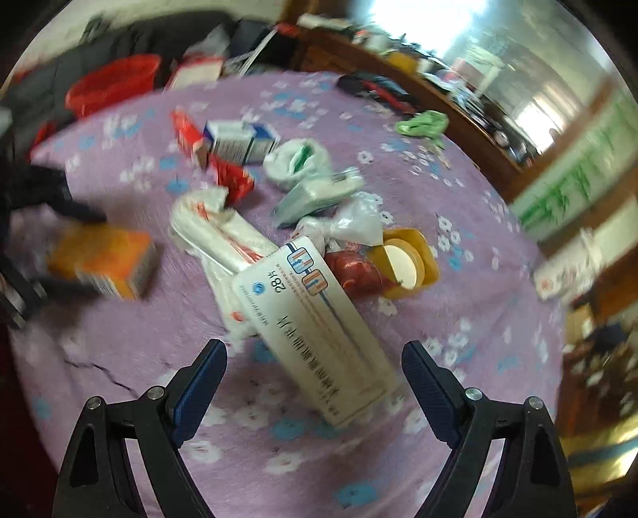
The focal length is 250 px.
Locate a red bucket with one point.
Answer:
(114, 82)

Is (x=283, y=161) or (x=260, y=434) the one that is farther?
(x=283, y=161)

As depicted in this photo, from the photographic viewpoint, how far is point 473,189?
0.430 metres

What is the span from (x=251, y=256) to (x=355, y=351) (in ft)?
0.269

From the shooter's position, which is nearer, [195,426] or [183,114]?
[195,426]

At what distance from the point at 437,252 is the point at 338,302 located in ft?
0.695

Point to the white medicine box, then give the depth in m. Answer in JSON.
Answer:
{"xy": [315, 327], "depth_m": 0.130}

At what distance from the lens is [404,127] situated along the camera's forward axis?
41.7 cm

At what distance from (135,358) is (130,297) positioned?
44mm

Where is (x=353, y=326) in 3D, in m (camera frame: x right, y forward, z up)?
(0.022, 0.134, -0.029)

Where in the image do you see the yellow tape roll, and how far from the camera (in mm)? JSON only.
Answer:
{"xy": [407, 265], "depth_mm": 248}

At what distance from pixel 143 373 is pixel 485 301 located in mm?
383

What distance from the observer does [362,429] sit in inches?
6.23

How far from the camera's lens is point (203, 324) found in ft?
0.532

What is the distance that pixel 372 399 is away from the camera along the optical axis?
134 mm

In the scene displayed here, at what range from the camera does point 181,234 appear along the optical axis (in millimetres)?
146

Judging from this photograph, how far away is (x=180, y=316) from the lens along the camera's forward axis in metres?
0.159

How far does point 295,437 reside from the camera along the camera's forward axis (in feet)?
0.471

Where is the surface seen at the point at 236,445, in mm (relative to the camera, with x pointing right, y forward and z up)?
(-53, 129, -115)

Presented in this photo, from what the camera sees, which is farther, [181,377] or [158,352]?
[158,352]
